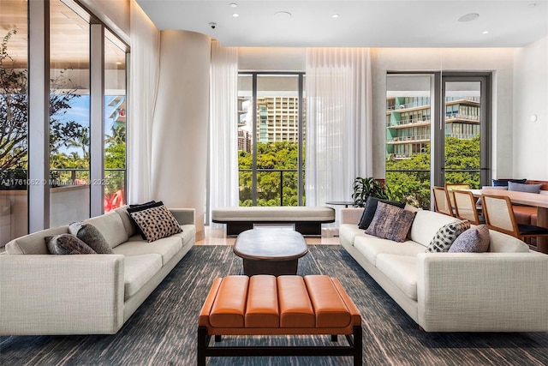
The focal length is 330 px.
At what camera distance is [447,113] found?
21.2 ft

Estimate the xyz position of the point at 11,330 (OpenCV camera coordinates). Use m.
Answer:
(-1.64, 0.92, 2.10)

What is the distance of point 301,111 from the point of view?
252 inches

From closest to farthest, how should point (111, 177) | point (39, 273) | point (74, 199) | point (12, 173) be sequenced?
point (39, 273) → point (12, 173) → point (74, 199) → point (111, 177)

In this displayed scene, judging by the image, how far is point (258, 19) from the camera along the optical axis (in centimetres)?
466

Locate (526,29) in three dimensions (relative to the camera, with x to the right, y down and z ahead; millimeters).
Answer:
(3828, -2327, 5082)

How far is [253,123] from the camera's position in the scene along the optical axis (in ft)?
21.1

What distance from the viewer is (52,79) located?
3.39 meters

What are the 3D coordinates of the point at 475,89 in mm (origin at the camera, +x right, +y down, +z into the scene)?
(3892, -1801, 6461)

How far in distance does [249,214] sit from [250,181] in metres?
1.20

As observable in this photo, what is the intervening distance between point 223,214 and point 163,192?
993 millimetres

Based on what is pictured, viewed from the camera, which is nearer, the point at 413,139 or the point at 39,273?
the point at 39,273

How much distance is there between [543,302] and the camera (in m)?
2.15

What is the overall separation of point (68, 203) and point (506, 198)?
469cm

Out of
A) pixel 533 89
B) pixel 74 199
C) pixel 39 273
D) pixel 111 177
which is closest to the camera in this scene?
pixel 39 273

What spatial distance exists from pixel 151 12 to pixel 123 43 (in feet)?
1.93

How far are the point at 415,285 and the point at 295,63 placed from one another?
497 centimetres

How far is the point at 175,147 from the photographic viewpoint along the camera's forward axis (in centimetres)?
525

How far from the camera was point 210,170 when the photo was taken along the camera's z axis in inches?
242

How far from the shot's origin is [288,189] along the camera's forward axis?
21.4 feet

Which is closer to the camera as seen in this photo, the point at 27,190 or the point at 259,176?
the point at 27,190

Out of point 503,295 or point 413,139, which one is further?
point 413,139

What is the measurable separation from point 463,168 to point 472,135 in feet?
2.13
